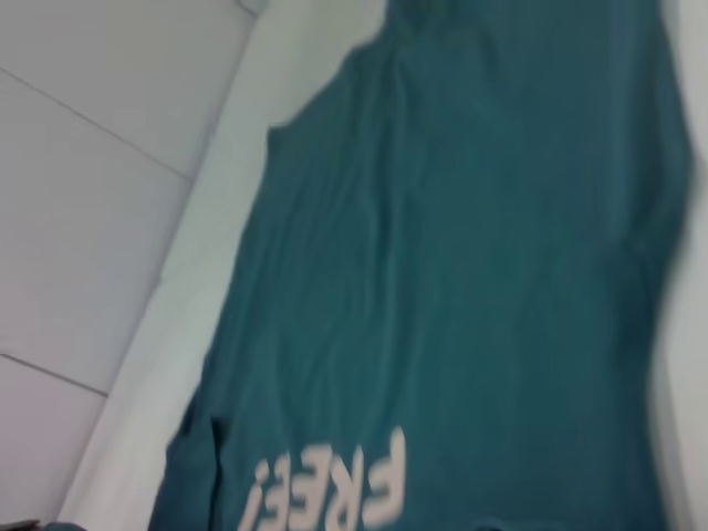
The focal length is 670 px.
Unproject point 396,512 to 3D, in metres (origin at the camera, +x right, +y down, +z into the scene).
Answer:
(0.018, 0.122, 0.336)

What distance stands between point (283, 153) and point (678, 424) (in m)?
0.61

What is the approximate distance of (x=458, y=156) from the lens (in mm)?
461

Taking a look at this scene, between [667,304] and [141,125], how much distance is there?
0.99 meters

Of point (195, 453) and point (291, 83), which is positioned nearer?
point (195, 453)

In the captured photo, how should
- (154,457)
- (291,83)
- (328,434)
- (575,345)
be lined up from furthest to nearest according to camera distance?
1. (291,83)
2. (154,457)
3. (328,434)
4. (575,345)

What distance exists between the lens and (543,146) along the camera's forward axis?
38.5cm

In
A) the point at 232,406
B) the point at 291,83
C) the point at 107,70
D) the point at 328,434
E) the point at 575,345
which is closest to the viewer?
the point at 575,345

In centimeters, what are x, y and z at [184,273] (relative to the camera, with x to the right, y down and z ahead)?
(-24.5, 0.8, 93.4)

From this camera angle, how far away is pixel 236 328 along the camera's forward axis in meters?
0.65

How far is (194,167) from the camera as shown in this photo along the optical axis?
1.15m

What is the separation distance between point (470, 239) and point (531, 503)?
172mm

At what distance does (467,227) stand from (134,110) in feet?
2.78

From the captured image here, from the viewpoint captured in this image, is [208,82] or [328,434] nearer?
[328,434]

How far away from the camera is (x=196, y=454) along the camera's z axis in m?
0.58

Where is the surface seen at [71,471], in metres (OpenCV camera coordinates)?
(-0.393, 0.277, 0.920)

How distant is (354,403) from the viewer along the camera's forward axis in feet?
1.36

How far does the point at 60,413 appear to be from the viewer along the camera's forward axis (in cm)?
93.1

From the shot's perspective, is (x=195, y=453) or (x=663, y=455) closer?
(x=663, y=455)

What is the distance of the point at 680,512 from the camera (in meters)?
0.23

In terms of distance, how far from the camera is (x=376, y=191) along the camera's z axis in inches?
21.19

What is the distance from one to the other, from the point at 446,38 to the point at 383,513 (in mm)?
385

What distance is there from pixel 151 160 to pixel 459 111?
2.440ft
